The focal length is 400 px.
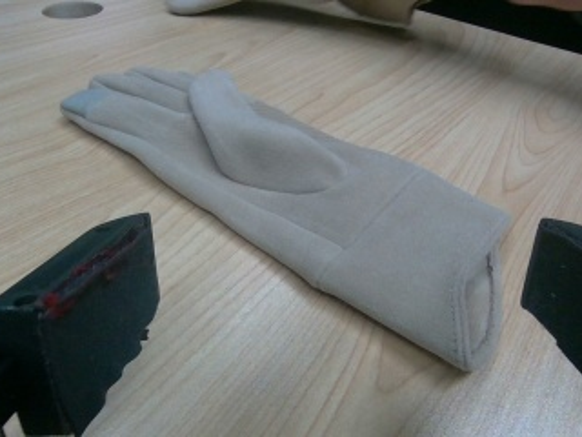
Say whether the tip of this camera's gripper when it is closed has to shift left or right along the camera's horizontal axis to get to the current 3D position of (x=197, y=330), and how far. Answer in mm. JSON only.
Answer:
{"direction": "left", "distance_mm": 45}

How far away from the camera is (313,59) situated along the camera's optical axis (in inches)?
11.83

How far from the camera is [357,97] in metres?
0.259

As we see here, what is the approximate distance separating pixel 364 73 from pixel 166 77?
0.461ft

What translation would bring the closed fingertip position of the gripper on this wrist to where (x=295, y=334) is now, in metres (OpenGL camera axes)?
(-0.012, -0.033, -0.023)

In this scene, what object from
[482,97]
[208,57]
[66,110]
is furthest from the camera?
[208,57]

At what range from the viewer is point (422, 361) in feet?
0.424

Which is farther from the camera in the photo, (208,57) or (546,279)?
(208,57)

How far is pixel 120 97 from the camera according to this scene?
0.218 metres

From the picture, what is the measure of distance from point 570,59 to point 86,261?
1.330 feet

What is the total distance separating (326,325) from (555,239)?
79 millimetres

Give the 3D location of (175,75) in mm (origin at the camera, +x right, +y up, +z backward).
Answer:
(-67, 83, -230)

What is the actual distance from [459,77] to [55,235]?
0.281 m

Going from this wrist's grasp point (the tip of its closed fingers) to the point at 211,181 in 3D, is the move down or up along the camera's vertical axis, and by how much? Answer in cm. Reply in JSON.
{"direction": "up", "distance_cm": 2.4}

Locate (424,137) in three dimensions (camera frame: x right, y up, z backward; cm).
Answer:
(7.9, 4.8, -22.9)

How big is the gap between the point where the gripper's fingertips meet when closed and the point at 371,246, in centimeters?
5.3

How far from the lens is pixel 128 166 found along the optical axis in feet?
0.647

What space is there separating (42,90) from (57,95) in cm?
1.3

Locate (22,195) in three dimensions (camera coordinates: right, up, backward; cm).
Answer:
(-12.0, 1.0, -17.9)

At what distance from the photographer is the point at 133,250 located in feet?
0.267

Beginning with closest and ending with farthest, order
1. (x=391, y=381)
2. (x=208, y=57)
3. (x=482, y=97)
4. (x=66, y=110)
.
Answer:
1. (x=391, y=381)
2. (x=66, y=110)
3. (x=482, y=97)
4. (x=208, y=57)

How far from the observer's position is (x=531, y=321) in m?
0.142

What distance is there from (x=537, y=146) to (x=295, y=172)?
15.1 centimetres

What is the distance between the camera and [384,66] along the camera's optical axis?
299 mm

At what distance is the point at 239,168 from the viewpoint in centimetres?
18.7

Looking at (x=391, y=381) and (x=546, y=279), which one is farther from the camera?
(x=391, y=381)

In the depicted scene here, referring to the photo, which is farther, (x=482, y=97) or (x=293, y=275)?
(x=482, y=97)
